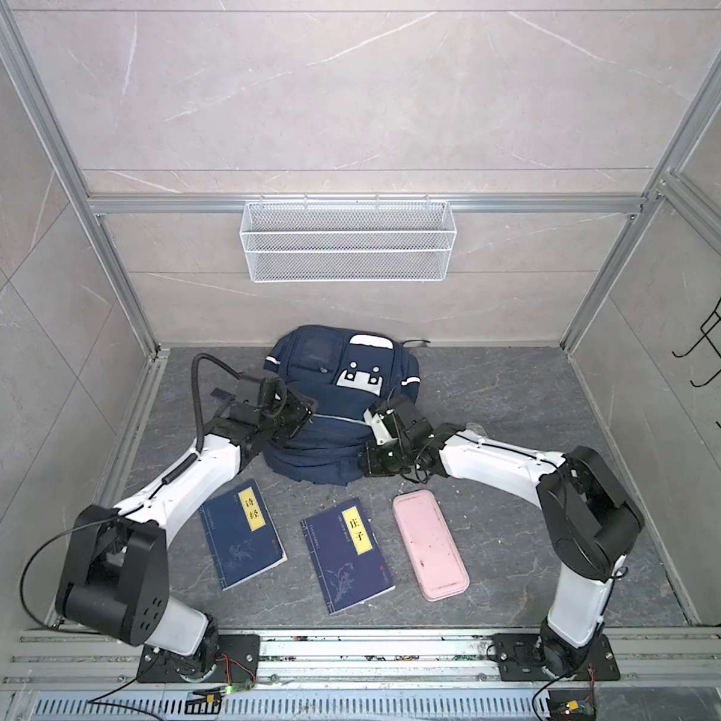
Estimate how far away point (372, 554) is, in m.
0.849
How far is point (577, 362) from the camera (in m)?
1.261
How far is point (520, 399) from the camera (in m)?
1.119
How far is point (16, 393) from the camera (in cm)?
75.6
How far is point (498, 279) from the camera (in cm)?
111.0
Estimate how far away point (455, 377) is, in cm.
116.3
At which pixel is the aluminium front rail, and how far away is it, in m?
(255, 670), 0.738 m
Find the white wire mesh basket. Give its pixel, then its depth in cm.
(283, 241), 91.5 cm
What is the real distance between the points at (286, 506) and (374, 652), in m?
0.318
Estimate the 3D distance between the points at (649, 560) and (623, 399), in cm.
39.1
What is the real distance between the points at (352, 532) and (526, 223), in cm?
77.9
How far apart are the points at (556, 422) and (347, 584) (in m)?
0.645
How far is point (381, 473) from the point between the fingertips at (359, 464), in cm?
10.6
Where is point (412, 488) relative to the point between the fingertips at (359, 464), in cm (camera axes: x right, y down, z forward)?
11.6, 5.8, 2.9
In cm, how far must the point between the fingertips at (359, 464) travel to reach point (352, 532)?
13.6
